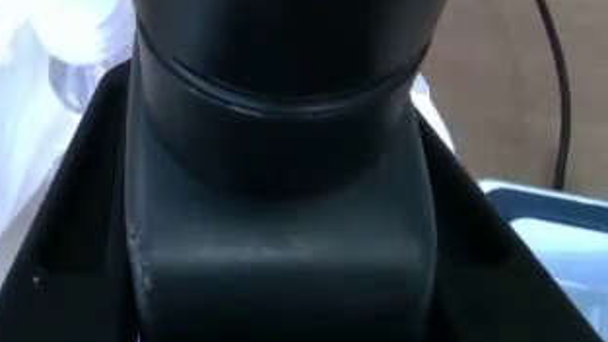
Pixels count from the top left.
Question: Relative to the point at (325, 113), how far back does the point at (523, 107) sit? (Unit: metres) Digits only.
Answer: 0.341

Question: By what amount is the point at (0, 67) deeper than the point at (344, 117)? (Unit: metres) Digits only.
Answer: 0.293

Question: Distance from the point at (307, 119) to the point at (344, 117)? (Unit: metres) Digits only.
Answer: 0.004

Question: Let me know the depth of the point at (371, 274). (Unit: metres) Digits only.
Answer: 0.076

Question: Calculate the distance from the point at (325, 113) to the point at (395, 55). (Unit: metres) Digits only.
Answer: 0.009

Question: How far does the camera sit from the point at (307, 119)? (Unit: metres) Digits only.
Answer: 0.065

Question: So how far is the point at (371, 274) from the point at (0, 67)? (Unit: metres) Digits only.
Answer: 0.350

